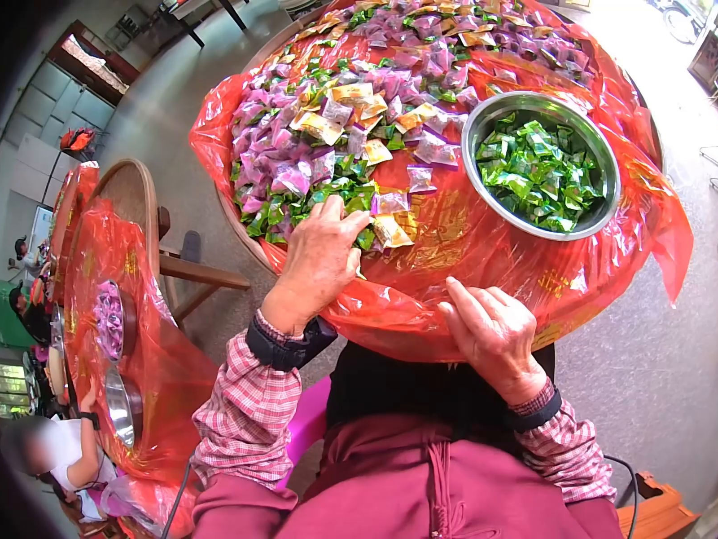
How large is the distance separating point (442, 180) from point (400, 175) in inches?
2.31

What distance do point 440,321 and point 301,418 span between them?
32.7 centimetres

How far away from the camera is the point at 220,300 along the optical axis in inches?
45.24

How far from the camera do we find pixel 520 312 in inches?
8.96

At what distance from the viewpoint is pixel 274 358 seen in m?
0.232

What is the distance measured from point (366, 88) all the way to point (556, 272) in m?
0.356

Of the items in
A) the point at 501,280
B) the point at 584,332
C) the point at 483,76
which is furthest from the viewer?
the point at 584,332

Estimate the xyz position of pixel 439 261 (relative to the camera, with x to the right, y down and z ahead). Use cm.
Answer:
(9.3, -0.9, 31.2)

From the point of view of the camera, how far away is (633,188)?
0.234 m

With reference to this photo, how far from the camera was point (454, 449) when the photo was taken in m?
0.240

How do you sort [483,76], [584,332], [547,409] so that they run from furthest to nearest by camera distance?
[584,332], [483,76], [547,409]

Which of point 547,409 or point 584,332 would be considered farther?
point 584,332

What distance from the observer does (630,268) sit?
0.216 m

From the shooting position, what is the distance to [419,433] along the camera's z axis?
0.288 metres

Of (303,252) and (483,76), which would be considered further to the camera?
(483,76)

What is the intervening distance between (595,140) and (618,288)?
198mm

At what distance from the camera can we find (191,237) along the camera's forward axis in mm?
1251

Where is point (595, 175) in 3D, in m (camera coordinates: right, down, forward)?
(0.312, -0.131, 0.252)

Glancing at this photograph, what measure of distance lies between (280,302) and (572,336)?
0.988m

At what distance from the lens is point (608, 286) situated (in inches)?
8.86

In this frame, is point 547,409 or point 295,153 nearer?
point 547,409

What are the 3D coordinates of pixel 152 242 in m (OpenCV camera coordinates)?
(-0.461, -0.059, 0.483)

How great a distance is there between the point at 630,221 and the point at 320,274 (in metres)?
0.404
